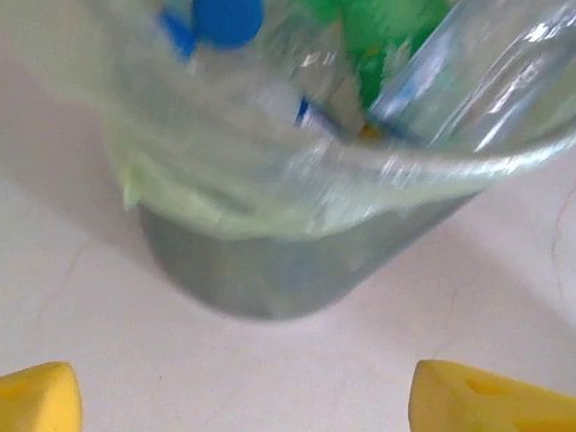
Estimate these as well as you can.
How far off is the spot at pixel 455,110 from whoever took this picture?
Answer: 25.1 centimeters
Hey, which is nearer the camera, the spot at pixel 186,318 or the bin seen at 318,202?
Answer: the bin seen at 318,202
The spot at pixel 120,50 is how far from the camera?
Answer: 18.3 centimeters
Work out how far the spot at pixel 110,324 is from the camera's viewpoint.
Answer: 41.6 centimeters
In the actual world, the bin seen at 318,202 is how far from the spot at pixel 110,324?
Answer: 28.5 centimeters
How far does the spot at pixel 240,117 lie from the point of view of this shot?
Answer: 18.0 centimeters
